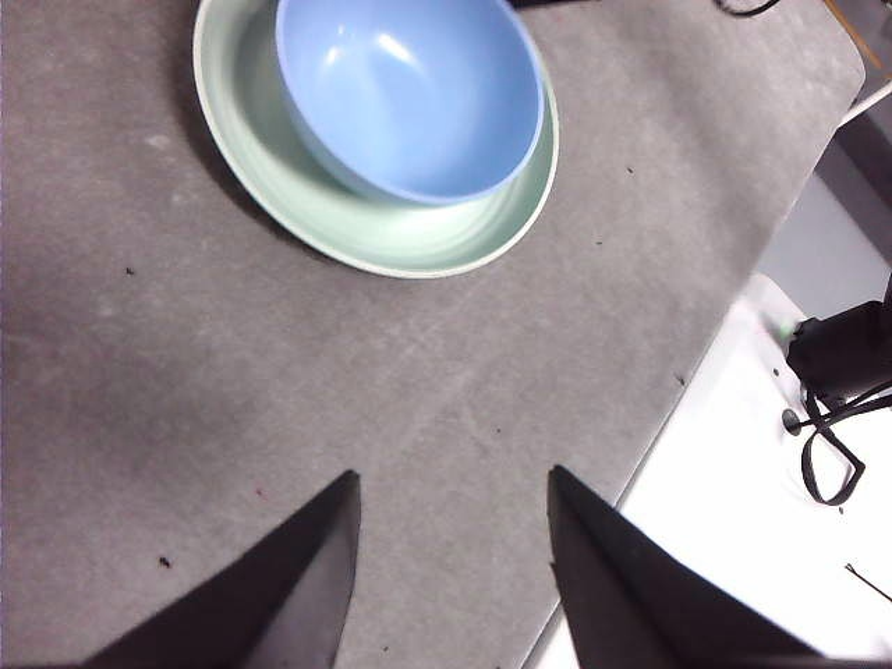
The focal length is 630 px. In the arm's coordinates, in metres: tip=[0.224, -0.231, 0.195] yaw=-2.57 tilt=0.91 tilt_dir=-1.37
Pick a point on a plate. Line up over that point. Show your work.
Plate: pixel (382, 237)
Spot straight below the gripper: (282, 577)
Error right in the image ≈ 0.029 m
Error up in the image ≈ 0.171 m
Image right, in the arm's axes = (cos(yaw), sin(yaw)) = (cos(-2.57), sin(-2.57)) = (-0.841, -0.541)
Image up, in the arm's axes = (-sin(yaw), cos(yaw)) = (0.541, -0.841)
Move = error right × image right + error up × image up = 0.029 × (-0.841, -0.541) + 0.171 × (0.541, -0.841) = (0.068, -0.160) m
Goal = tip + move = (0.224, -0.231) + (0.068, -0.160) = (0.292, -0.391) m
Length of the move = √(0.068² + (-0.160)²) = 0.174 m
Already lined up (within 0.02 m)? 0.174 ≥ 0.02, so no
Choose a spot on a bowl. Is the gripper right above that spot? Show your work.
Bowl: pixel (413, 96)
Spot straight below the gripper: (282, 577)
Error right in the image ≈ 0.042 m
Error up in the image ≈ 0.274 m
Image right, in the arm's axes = (cos(yaw), sin(yaw)) = (cos(-2.57), sin(-2.57)) = (-0.841, -0.541)
Image up, in the arm's axes = (-sin(yaw), cos(yaw)) = (0.541, -0.841)
Move = error right × image right + error up × image up = 0.042 × (-0.841, -0.541) + 0.274 × (0.541, -0.841) = (0.113, -0.253) m
Goal = tip + move = (0.224, -0.231) + (0.113, -0.253) = (0.337, -0.484) m
Length of the move = √(0.113² + (-0.253)²) = 0.277 m
Lined up (within 0.02 m)? 0.277 ≥ 0.02, so no
